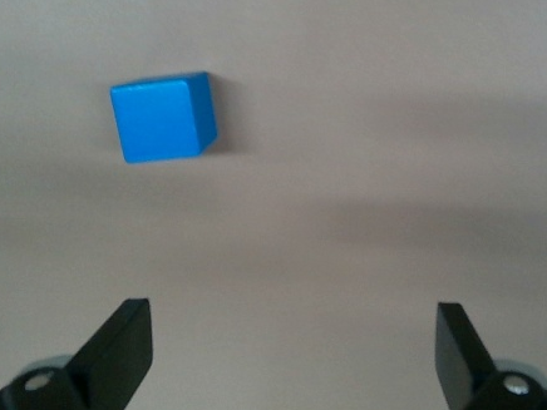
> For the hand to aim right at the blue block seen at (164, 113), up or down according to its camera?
up
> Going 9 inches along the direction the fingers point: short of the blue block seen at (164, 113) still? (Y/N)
N
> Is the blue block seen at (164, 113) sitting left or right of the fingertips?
left
